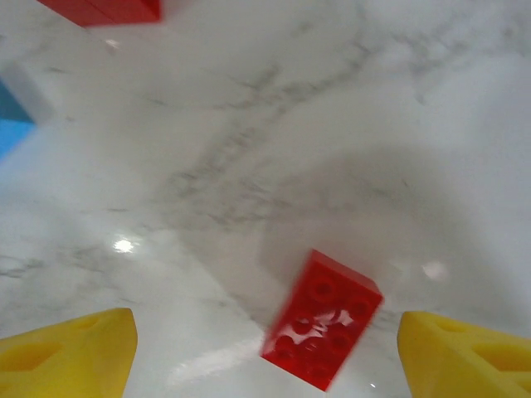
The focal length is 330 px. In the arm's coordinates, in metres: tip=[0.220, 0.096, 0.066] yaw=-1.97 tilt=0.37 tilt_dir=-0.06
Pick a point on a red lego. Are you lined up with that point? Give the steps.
Red lego: pixel (333, 304)
Going straight down, the gripper lands at: (283, 269)
Error right in the picture ≈ 0.021 m
Error up in the picture ≈ -0.008 m
Picture right, in the arm's axes = (cos(yaw), sin(yaw)) = (cos(-1.97), sin(-1.97)) = (-0.389, -0.921)
Picture up, in the arm's axes = (-sin(yaw), cos(yaw)) = (0.921, -0.389)
Move = error right × picture right + error up × picture up = 0.021 × (-0.389, -0.921) + (-0.008) × (0.921, -0.389) = (-0.016, -0.016) m
New position = tip + move = (0.220, 0.096) + (-0.016, -0.016) = (0.204, 0.080) m
Distance to move = √((-0.016)² + (-0.016)²) = 0.023 m
Lined up (within 0.02 m)? 0.023 ≥ 0.02, so no
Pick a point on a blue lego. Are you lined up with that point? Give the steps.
Blue lego: pixel (17, 123)
Going straight down, the gripper lands at: (283, 269)
Error right in the picture ≈ -0.119 m
Error up in the picture ≈ 0.066 m
Picture right, in the arm's axes = (cos(yaw), sin(yaw)) = (cos(-1.97), sin(-1.97)) = (-0.389, -0.921)
Picture up, in the arm's axes = (-sin(yaw), cos(yaw)) = (0.921, -0.389)
Move = error right × picture right + error up × picture up = -0.119 × (-0.389, -0.921) + 0.066 × (0.921, -0.389) = (0.107, 0.084) m
New position = tip + move = (0.220, 0.096) + (0.107, 0.084) = (0.327, 0.180) m
Distance to move = √(0.107² + 0.084²) = 0.136 m
Lined up (within 0.02 m)? 0.136 ≥ 0.02, so no
